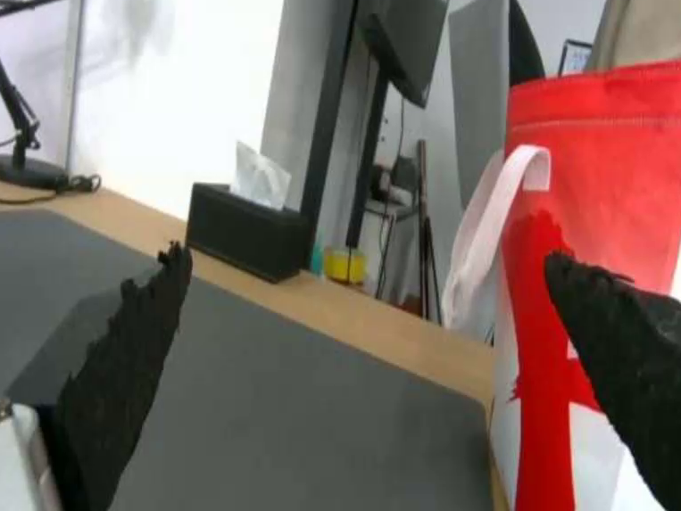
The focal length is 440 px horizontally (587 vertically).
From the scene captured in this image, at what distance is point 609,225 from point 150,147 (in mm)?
1005

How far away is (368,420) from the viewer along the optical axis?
0.489m

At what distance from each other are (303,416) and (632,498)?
298 millimetres

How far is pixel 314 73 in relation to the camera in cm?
111.5

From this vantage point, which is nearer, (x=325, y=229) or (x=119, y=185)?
(x=119, y=185)

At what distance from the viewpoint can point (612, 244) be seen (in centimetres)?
26.0

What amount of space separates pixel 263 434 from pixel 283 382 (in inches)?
3.49

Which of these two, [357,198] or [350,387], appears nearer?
[350,387]

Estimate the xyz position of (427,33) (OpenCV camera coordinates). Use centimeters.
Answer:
(28.3, -54.4, 141.2)

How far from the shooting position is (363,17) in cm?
108.5

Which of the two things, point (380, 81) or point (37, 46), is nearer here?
point (37, 46)

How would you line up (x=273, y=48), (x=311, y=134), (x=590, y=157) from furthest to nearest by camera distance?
(x=311, y=134) → (x=273, y=48) → (x=590, y=157)

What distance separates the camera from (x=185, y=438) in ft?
1.241

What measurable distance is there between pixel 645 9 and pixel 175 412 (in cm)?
110.7

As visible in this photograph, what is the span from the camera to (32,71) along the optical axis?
3.585ft

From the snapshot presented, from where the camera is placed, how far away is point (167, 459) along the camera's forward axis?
353 mm

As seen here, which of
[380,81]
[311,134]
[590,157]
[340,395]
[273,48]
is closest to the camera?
[590,157]

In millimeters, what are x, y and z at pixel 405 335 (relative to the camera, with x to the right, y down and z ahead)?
(114, 105, 752)

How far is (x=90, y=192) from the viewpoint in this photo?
101.3cm

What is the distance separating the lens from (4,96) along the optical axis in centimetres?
90.1

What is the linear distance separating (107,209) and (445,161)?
2379 mm

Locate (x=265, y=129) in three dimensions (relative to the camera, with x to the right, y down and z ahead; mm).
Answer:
(-168, -212, 968)

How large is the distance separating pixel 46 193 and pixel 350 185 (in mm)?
957
